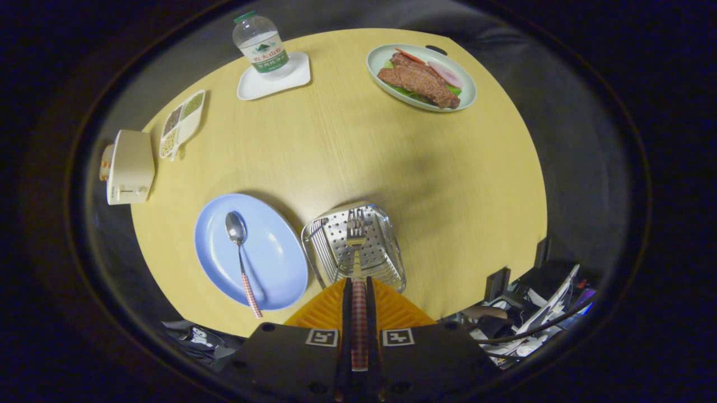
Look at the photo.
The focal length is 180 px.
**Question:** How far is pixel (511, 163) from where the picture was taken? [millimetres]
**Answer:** 278 mm.

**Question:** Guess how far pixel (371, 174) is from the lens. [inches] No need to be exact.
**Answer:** 10 in.

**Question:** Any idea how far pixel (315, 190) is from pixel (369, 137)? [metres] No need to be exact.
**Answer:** 0.12 m.

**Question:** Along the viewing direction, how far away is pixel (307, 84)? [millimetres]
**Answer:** 238 mm.

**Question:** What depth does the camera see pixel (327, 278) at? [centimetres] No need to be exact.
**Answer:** 26 cm.

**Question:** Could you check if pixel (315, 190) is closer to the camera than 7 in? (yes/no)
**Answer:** No.

